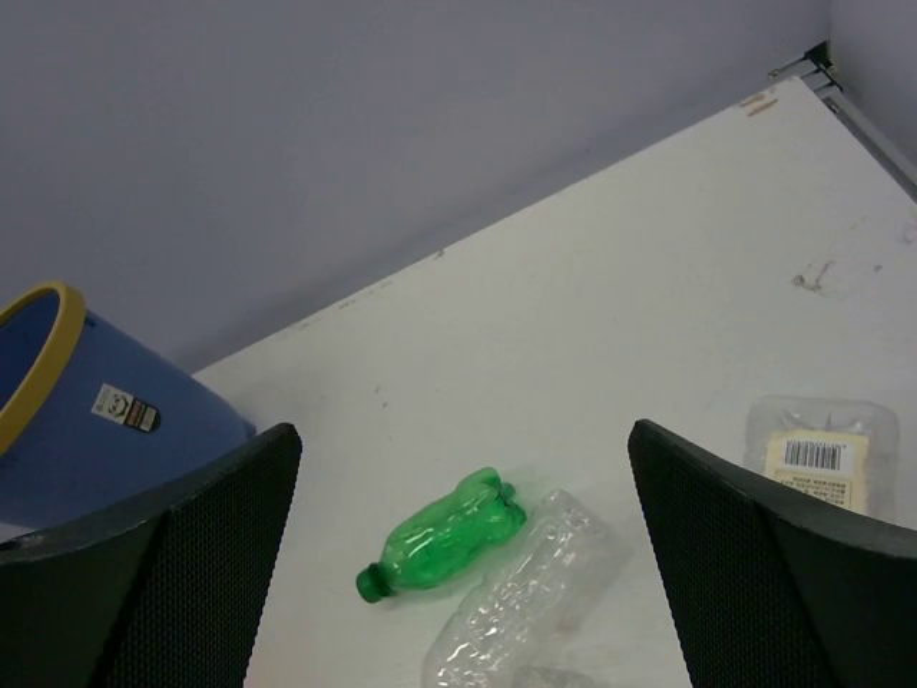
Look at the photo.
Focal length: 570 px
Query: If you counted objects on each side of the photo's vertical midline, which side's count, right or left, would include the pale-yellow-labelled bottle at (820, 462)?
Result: right
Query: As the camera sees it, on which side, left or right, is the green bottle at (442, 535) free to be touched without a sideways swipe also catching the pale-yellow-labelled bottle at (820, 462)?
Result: left
